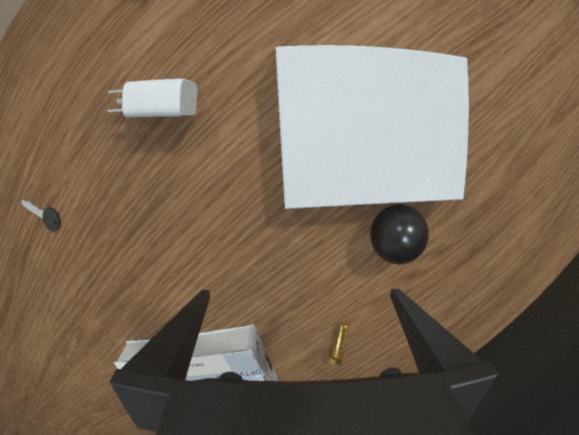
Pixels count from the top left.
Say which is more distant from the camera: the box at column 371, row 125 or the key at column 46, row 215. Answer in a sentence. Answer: Out of the box at column 371, row 125 and the key at column 46, row 215, the one further from the camera is the key.
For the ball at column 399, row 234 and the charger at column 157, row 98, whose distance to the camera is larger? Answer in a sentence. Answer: In terms of distance to the camera, between the ball at column 399, row 234 and the charger at column 157, row 98 the larger belongs to the ball.
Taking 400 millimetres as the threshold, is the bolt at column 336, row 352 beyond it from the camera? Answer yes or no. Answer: No.
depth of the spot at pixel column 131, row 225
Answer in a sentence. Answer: The distance between the lens and the spot at pixel column 131, row 225 is 216 millimetres.
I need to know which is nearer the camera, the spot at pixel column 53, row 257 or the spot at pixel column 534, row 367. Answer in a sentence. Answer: Of the spot at pixel column 53, row 257 and the spot at pixel column 534, row 367, the lower depth value goes to the spot at pixel column 53, row 257.
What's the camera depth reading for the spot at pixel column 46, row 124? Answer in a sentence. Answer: From the viewpoint of this photo, the spot at pixel column 46, row 124 is 185 millimetres away.
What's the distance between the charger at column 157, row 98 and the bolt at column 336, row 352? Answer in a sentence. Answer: The segment joining the charger at column 157, row 98 and the bolt at column 336, row 352 has a length of 246 millimetres.
